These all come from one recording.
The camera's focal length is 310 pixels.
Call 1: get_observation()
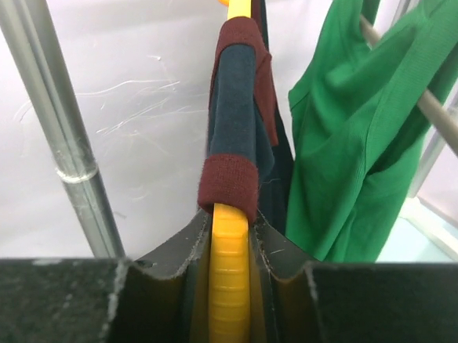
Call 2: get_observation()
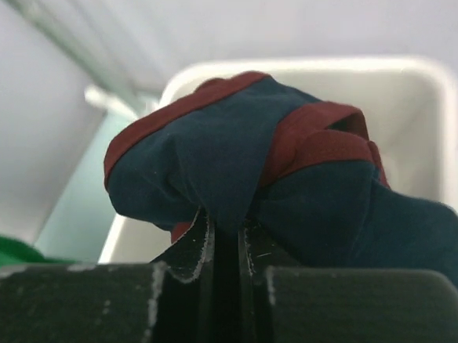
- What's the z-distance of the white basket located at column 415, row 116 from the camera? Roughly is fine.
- 29 centimetres
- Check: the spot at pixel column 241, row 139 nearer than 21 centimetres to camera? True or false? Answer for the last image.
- True
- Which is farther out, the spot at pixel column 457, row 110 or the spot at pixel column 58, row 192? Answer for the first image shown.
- The spot at pixel column 457, row 110
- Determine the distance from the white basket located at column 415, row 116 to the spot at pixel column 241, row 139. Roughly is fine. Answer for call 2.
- 24 centimetres
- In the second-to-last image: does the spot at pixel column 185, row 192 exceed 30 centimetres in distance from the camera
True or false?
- True
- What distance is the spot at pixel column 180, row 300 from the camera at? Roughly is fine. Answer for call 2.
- 5 centimetres
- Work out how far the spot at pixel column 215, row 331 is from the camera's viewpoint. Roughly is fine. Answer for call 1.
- 9 centimetres
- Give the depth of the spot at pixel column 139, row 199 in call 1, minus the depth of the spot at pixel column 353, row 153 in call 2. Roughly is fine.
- 38 centimetres
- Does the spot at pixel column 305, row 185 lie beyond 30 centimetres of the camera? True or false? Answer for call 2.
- False
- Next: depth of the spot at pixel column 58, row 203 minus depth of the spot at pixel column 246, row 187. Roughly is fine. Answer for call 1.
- 31 centimetres
